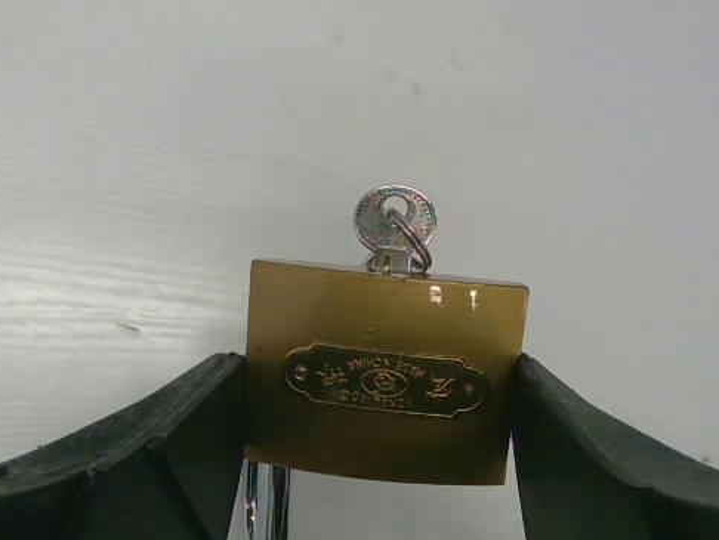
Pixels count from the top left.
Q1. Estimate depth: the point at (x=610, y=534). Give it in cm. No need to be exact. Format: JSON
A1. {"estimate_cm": 7}

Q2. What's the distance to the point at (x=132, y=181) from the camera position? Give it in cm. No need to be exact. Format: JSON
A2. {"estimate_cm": 25}

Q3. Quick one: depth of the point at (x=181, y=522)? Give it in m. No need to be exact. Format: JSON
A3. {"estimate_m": 0.10}

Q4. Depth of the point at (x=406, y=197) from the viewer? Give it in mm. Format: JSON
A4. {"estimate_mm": 143}

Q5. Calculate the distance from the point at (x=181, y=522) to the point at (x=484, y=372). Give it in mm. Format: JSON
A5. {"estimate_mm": 72}

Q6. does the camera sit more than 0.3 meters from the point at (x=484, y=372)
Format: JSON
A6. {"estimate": false}

